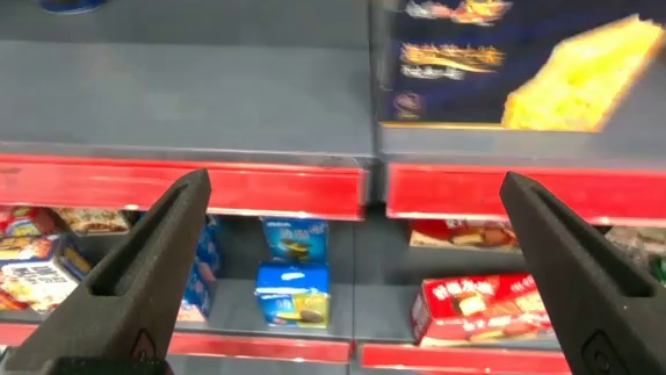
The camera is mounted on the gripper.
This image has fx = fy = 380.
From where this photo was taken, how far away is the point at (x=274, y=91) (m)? It's roughly 0.282m from the lens.
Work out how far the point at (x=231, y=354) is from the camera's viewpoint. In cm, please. Its depth is about 54.4cm.
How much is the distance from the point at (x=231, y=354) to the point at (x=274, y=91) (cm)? 42.1cm
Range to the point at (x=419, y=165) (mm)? The depth is 240mm.
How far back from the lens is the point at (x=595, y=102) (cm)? I'd say 23.8cm.
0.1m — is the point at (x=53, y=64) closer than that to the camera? no
